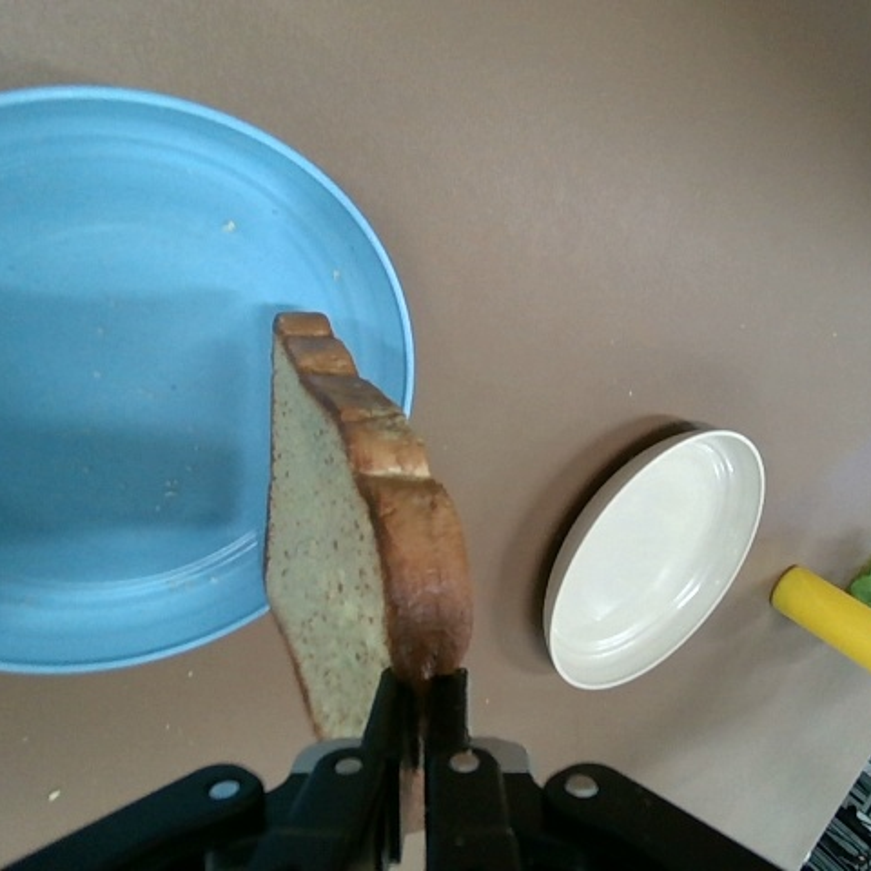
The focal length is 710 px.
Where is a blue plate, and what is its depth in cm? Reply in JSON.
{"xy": [95, 249], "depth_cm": 21.7}
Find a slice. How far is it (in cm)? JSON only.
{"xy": [371, 594], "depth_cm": 15.3}
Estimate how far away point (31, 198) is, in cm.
20.0
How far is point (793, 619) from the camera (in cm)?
67.2
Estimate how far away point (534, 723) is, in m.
0.516
